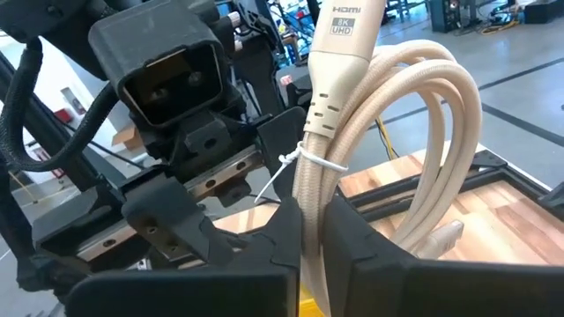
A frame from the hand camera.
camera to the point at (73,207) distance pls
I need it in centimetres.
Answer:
Somewhere near 14.0 cm.
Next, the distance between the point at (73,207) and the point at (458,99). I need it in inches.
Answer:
About 7.5 in.
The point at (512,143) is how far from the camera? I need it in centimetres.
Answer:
It's about 185.4 cm away.
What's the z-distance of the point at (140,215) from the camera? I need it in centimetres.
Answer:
12.9 cm.
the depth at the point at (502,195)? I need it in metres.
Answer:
That's 0.515 m.
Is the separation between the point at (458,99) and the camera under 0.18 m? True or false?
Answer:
True.
